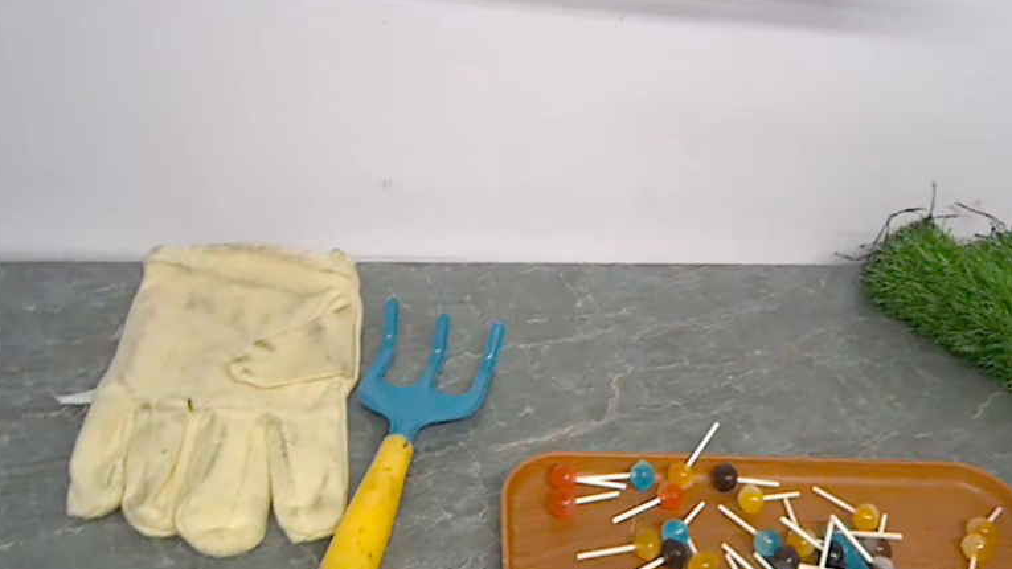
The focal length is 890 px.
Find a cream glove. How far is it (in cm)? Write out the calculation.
Location: (212, 439)
Endpoints: (97, 388), (346, 409)
Apparent size = √((346 − 97)² + (409 − 388)²) = 250 px
True size ≈ 12.9 cm
Depth = focal length × true size ÷ apparent size = 890 × 12.9 ÷ 250 = 45.9 cm
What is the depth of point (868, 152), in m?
0.719
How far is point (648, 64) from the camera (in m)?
0.639
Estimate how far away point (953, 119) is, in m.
0.720
